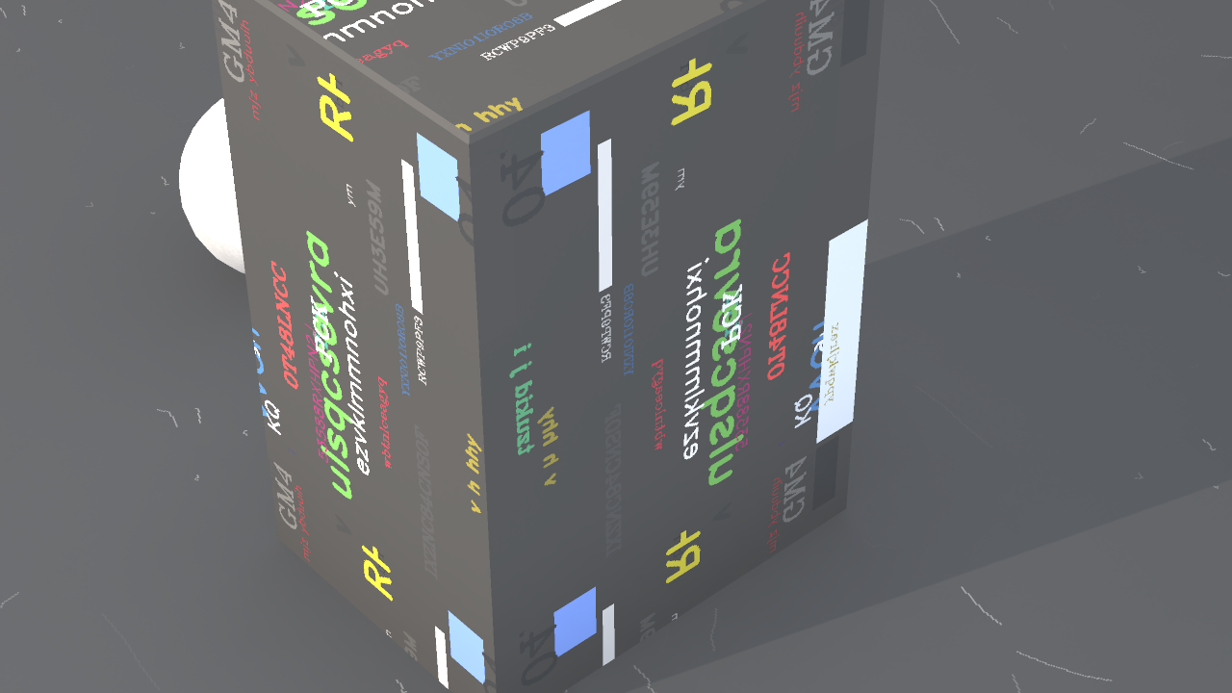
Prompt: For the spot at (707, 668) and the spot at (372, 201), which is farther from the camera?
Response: The spot at (707, 668) is the more distant one.

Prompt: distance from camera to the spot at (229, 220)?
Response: The camera is 48.1 cm from the spot at (229, 220).

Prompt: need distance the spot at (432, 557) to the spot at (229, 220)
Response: Somewhere around 11.2 cm.

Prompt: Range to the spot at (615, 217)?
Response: Around 36.3 cm.

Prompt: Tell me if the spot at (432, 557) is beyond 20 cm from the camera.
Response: Yes

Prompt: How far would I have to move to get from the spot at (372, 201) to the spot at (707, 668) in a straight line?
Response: Looks like 10.9 cm.

